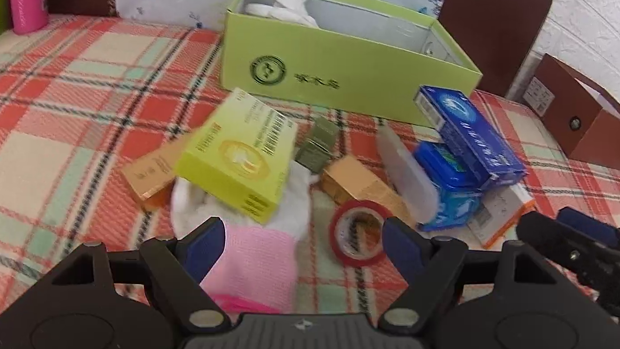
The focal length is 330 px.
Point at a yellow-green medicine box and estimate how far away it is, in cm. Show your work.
Position in the image: (239, 154)
Edges: (200, 127), (286, 177)
Apparent span = sqrt((286 - 200)^2 + (177 - 127)^2) = 99 px
Physical span: about 6.6 cm
Depth = focal length * physical span / apparent span = 330 * 6.6 / 99 = 22.0 cm
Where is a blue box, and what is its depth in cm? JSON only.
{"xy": [464, 130], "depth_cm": 24.0}
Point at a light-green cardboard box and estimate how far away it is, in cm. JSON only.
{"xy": [271, 58], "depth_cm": 31.1}
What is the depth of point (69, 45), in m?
0.336
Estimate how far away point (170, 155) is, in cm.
22.8
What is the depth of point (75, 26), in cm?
37.6
